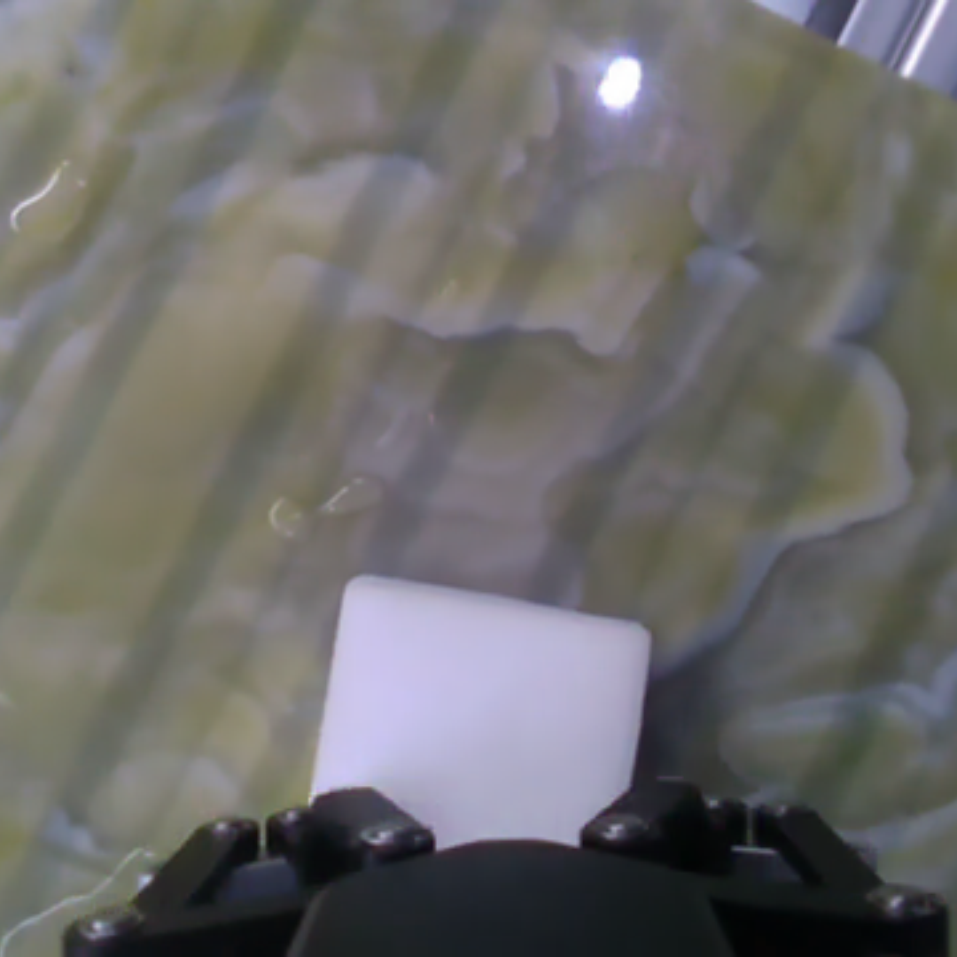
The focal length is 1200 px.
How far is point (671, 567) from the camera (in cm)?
29.1
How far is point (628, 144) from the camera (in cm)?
29.6
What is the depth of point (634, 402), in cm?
29.3
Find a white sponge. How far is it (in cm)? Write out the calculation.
Pixel: (487, 687)
Endpoints: (329, 698), (633, 749)
Apparent size = sqrt((633 - 329)**2 + (749 - 698)**2) = 308 px
Actual size ~ 6.8 cm
Distance from the camera = focal length * actual size / apparent size = 1200 * 6.8 / 308 = 26.5 cm
